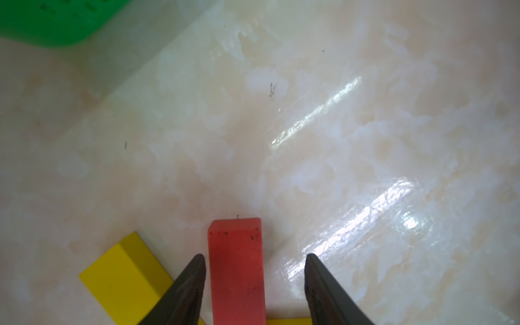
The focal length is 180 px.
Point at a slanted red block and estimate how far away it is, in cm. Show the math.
Position in the image: (233, 235)
Opposite edges: (210, 273), (263, 271)
Size in the image = √((263 − 210)² + (273 − 271)²) = 53 px
Actual size ≈ 3.0 cm
Depth = focal length × actual size ÷ size in the image = 180 × 3.0 ÷ 53 = 10.2 cm
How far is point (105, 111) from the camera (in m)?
0.109
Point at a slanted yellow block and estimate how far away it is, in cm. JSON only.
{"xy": [127, 280], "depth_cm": 10.1}
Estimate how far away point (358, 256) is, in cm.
11.5
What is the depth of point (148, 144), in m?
0.111
